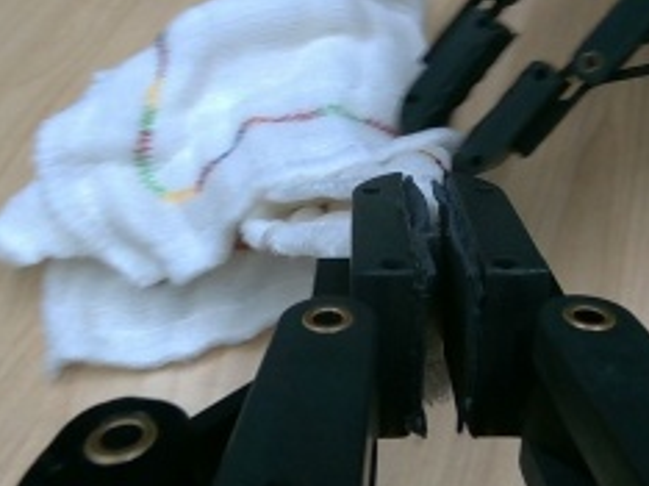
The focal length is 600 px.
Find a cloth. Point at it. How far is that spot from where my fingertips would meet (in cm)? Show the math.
Where the fingertips would meet: at (409, 215), depth ≈ 10.8 cm
Cloth: at (203, 159), depth ≈ 17.6 cm
Forward = object depth - fingertip depth = 17.6 - 10.8 = 6.8 cm
Right of the fingertips ≈ -5.7 cm
Down from the fingertips ≈ -1.9 cm
Distance = √(forward² + right² + down²) = √(6.8² + (-5.7)² + (-1.9)²) = 9.1 cm
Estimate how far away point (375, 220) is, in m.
0.098
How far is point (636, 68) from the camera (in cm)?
15.1
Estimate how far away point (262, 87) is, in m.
0.188
